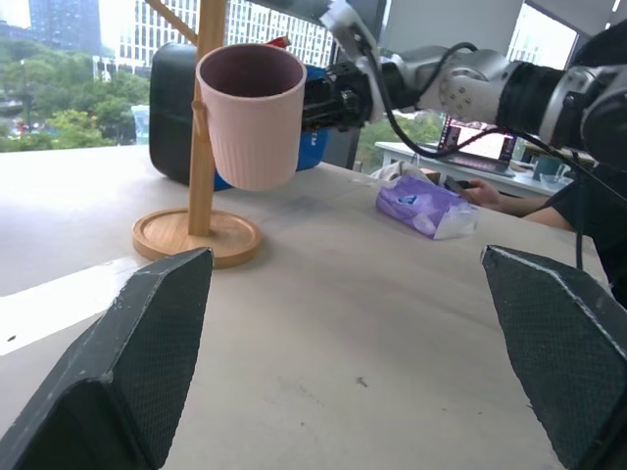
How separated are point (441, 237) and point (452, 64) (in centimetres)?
23.0

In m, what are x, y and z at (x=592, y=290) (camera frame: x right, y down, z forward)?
(0.049, 0.009, 0.067)

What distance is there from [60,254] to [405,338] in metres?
0.29

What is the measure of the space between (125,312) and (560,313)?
76mm

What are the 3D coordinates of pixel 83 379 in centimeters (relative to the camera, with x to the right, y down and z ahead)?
(-3.3, 2.0, 5.5)

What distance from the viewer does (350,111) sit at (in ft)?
1.23

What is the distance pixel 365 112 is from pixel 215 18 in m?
0.16

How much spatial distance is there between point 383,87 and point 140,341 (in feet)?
1.17

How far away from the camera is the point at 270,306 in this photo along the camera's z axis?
0.30 m

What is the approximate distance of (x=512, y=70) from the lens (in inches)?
13.41

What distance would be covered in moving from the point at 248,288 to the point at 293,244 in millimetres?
108

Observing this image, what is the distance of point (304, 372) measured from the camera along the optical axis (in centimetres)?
23.8

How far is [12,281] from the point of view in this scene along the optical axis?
282mm

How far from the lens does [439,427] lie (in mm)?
212

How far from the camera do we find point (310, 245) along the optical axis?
42.2 centimetres

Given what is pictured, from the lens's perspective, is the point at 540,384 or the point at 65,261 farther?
the point at 65,261

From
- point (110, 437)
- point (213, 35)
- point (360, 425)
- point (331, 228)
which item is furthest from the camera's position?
point (331, 228)

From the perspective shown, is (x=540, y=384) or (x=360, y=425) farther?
(x=360, y=425)

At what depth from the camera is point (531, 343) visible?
0.249 feet

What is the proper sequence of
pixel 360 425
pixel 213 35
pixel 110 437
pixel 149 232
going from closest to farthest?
pixel 110 437 < pixel 360 425 < pixel 213 35 < pixel 149 232

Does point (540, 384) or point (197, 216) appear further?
point (197, 216)

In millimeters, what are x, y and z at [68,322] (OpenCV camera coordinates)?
(-161, 56, 251)

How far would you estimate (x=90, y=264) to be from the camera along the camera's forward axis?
31.9 cm
